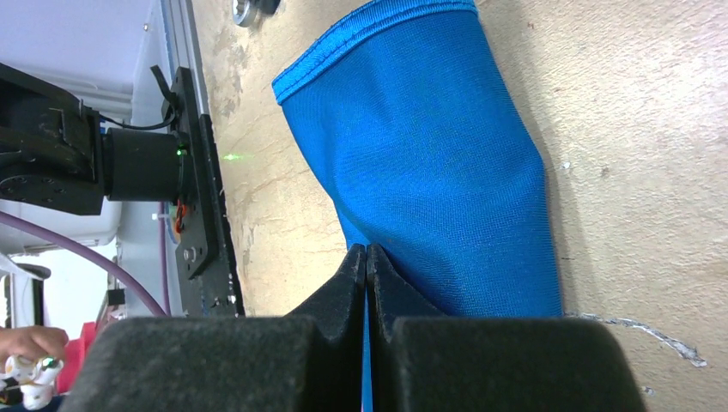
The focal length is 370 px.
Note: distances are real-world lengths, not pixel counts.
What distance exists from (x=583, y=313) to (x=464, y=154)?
0.172 ft

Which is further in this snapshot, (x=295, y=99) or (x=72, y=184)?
(x=72, y=184)

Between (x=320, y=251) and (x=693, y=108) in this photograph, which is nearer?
(x=693, y=108)

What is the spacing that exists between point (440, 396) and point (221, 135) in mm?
315

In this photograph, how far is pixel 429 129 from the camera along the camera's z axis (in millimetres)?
104

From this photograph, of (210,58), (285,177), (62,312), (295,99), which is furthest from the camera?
(62,312)

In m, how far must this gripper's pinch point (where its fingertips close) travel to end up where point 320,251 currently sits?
0.050

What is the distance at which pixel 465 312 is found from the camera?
0.099m

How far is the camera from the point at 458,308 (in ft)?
0.330

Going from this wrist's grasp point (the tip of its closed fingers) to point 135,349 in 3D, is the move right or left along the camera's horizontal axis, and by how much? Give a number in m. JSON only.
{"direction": "left", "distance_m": 0.019}

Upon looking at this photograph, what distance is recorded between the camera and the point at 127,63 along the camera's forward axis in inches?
22.21

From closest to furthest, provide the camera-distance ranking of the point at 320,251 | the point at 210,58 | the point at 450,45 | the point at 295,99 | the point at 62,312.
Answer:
the point at 450,45
the point at 295,99
the point at 320,251
the point at 210,58
the point at 62,312

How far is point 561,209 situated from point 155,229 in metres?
0.494

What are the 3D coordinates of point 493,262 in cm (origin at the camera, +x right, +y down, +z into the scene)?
(3.2, 1.3, 9.8)

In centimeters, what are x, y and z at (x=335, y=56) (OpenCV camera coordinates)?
(-1.1, -4.7, 11.3)

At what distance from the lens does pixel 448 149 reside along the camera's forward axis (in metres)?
0.103

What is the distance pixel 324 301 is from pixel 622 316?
0.238 ft

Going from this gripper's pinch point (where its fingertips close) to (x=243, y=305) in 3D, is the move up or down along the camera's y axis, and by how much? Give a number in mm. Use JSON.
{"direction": "down", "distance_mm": 53}

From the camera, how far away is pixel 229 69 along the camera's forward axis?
11.47 inches

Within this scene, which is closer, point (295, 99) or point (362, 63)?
point (362, 63)

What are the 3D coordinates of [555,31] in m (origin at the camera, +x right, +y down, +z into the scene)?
(0.051, -0.050, 0.102)

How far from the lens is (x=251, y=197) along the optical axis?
260 mm

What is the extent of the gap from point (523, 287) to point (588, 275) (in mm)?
17

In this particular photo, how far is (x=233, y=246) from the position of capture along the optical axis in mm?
297

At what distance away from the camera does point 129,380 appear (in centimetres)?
3.0

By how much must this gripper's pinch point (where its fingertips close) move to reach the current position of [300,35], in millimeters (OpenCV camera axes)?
(-37, -113, 57)

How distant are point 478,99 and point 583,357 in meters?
0.084
